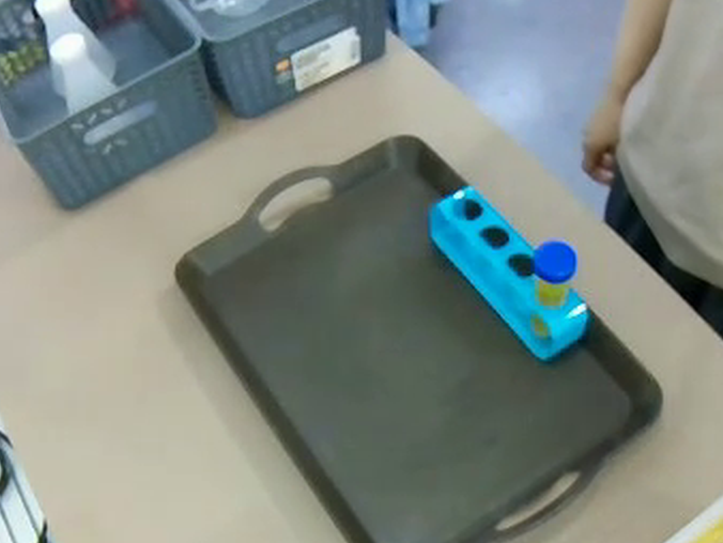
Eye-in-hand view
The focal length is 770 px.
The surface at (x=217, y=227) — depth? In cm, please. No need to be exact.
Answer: 79 cm, roughly.
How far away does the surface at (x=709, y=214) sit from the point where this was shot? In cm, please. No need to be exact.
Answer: It's about 70 cm away.
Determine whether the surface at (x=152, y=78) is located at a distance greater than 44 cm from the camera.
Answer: yes
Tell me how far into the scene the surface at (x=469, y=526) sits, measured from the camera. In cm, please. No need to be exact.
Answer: Roughly 59 cm from the viewpoint.
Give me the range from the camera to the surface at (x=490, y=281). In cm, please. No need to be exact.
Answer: The camera is 68 cm from the surface at (x=490, y=281).
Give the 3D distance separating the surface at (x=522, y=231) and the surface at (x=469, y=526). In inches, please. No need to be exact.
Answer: 12 in
